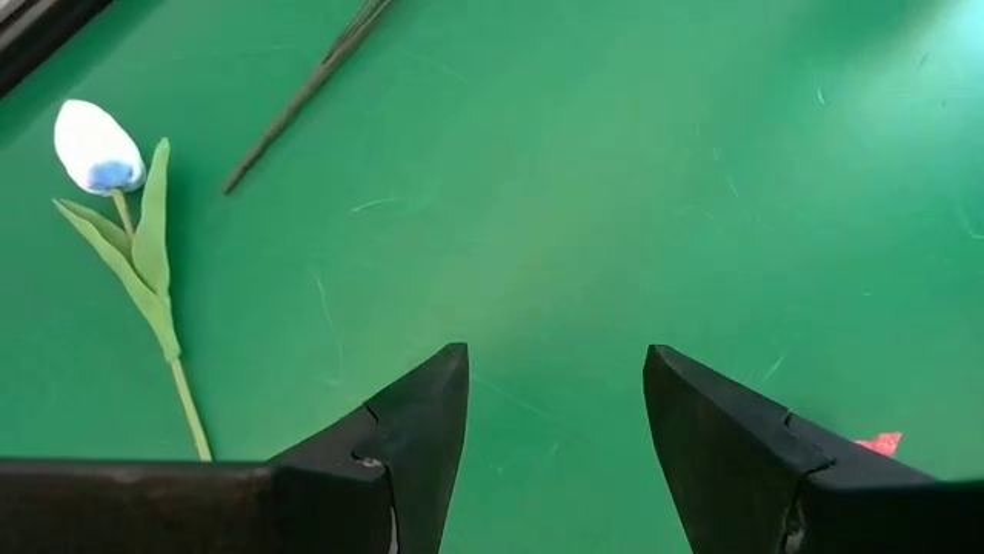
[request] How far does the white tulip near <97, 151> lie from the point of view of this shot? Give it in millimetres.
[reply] It's about 253 millimetres away.
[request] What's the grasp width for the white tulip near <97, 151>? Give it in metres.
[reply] 0.034 metres, roughly.
